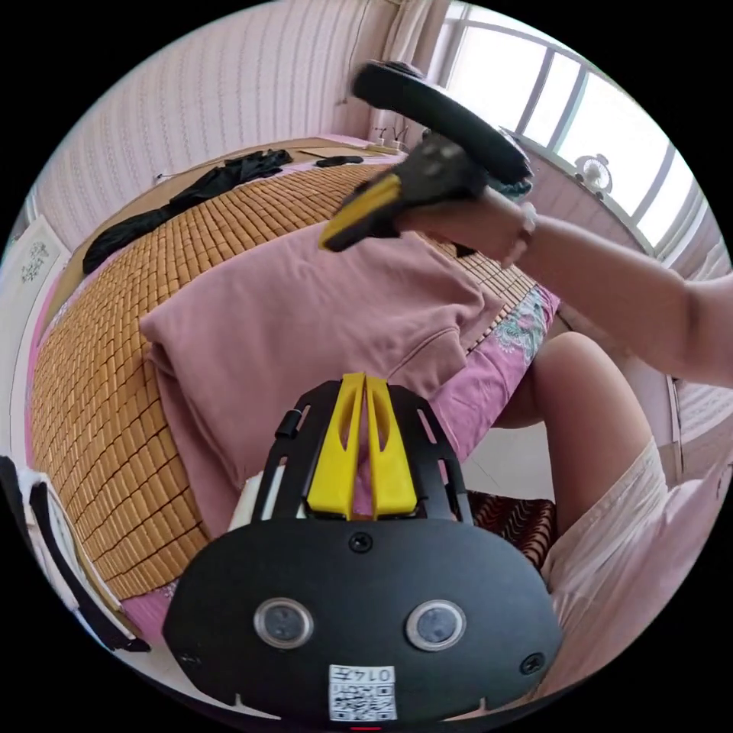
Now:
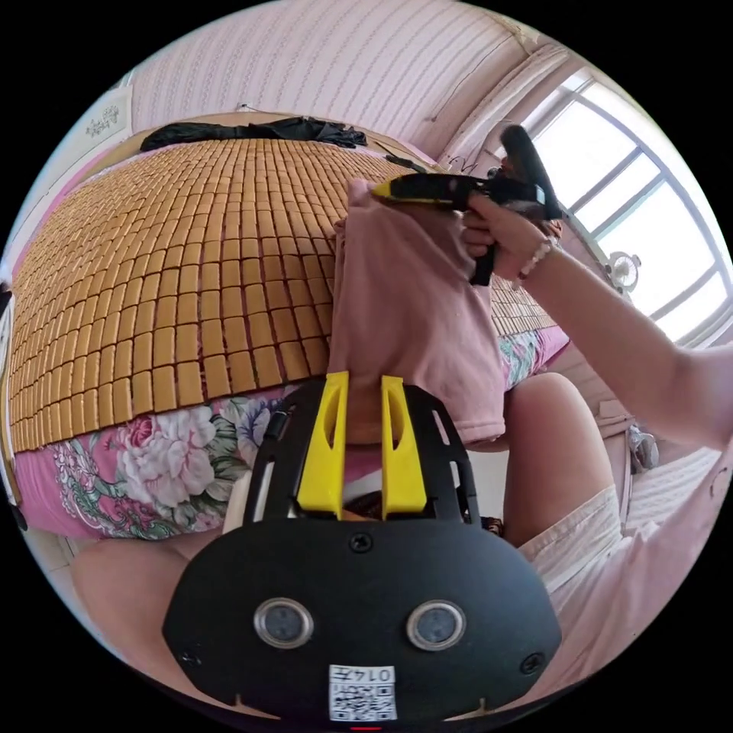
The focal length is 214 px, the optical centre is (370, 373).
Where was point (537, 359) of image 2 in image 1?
[547, 318]
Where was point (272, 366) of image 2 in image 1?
hidden
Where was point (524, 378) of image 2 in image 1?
[540, 346]
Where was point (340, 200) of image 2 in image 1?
[289, 245]
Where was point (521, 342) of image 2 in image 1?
[526, 310]
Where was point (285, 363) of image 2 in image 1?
hidden
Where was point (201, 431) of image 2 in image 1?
hidden
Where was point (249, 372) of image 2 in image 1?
hidden
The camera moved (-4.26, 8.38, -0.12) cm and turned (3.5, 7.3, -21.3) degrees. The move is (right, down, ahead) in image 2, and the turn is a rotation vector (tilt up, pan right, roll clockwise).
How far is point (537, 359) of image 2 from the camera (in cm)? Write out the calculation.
In image 1: (547, 318)
Lens distortion: too large to triangulate
Depth by eye ≈ 48.5 cm
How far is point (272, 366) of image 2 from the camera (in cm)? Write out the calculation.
In image 1: hidden, so can't triangulate
Depth by eye ≈ 18.7 cm
